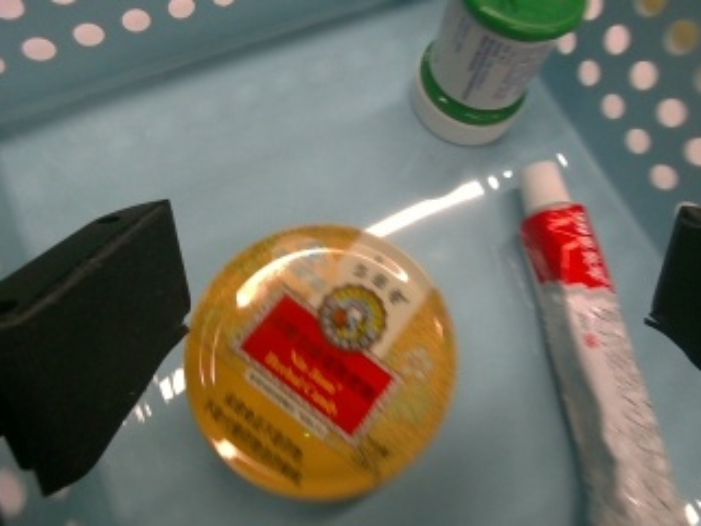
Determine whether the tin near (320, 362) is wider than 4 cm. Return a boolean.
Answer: True
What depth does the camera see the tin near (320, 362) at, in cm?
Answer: 12.2
